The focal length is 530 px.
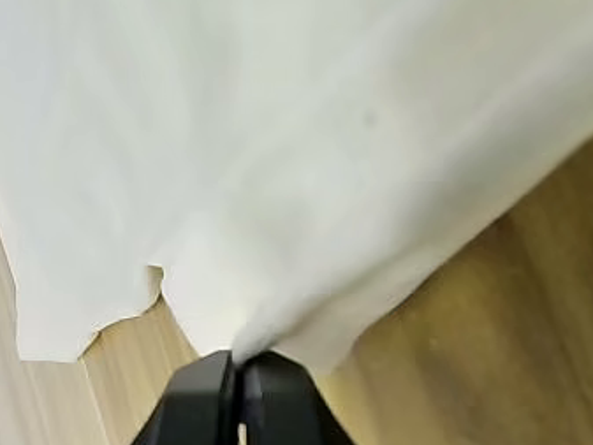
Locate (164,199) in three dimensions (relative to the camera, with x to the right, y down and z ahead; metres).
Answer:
(-0.040, -0.007, 0.162)

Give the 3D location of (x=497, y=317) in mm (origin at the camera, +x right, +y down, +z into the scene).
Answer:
(36, 18, 101)

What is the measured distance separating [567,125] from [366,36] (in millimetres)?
42

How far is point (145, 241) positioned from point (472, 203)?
110 mm

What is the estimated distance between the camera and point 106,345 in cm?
21.0

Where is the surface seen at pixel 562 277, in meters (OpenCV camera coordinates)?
(0.045, 0.010, 0.097)

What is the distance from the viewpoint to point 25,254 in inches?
10.01

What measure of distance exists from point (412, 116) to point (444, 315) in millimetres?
38

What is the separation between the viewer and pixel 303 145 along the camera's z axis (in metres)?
0.121

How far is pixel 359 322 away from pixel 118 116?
0.113 meters

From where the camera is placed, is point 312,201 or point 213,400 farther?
point 312,201

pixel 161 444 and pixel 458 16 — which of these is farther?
pixel 458 16

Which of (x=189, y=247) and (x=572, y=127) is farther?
(x=189, y=247)

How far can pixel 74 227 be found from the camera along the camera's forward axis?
20.9cm

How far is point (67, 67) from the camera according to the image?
0.195 m

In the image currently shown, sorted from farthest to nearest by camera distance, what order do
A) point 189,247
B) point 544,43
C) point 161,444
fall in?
point 189,247, point 544,43, point 161,444

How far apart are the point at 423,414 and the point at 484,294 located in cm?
2.9

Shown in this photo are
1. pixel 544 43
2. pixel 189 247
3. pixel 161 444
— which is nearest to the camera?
pixel 161 444

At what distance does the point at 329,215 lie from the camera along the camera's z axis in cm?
11.3

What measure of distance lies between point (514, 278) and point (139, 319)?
0.428ft

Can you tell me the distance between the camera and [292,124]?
0.406ft

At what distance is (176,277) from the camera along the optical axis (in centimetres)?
15.5

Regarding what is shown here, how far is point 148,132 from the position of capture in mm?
164
